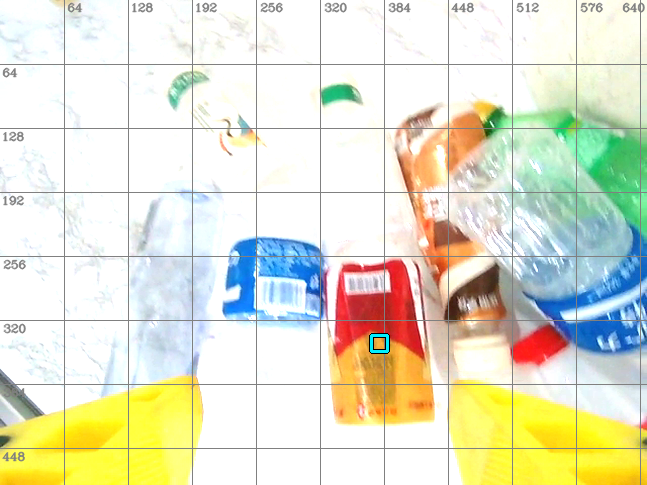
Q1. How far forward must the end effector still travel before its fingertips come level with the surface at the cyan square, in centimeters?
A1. 10.2

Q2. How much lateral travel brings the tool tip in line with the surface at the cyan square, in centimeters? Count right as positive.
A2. 2.8

